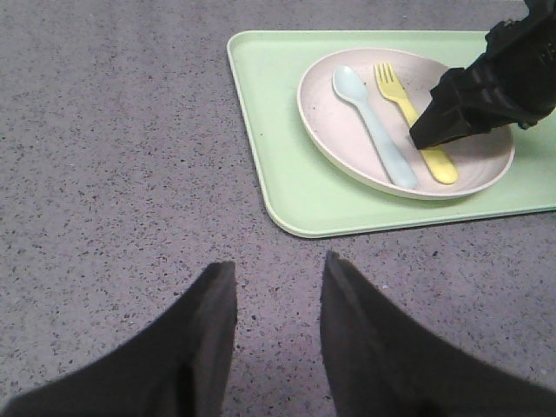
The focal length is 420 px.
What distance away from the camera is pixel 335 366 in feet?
0.326

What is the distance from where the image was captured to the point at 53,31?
1.444ft

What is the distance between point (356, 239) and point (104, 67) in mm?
290

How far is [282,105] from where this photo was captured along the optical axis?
41.2cm

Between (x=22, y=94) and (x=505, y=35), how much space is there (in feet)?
1.298

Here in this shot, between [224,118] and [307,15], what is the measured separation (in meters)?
0.225

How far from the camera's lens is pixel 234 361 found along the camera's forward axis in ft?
0.847

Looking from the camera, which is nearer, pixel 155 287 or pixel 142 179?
pixel 155 287

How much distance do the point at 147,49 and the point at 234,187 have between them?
200 millimetres

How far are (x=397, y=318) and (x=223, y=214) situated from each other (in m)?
0.250

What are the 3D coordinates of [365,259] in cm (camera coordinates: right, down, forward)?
(6.4, 5.2, 31.7)

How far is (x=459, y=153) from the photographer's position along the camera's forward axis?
1.299ft

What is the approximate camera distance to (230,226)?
12.55 inches

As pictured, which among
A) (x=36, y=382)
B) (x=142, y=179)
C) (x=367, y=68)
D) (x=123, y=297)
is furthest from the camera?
(x=367, y=68)

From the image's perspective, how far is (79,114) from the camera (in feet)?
1.218

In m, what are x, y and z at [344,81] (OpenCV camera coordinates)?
(0.066, -0.109, 0.430)

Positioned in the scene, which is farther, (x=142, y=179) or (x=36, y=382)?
(x=142, y=179)

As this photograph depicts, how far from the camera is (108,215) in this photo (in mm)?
311

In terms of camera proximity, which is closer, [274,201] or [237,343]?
[237,343]

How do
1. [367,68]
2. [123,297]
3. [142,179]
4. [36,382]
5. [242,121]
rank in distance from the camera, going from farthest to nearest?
[367,68] > [242,121] > [142,179] > [123,297] > [36,382]

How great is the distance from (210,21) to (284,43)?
0.091m

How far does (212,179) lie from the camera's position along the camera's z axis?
1.131 feet

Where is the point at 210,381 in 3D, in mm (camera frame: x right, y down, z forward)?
(-14, 39, 88)
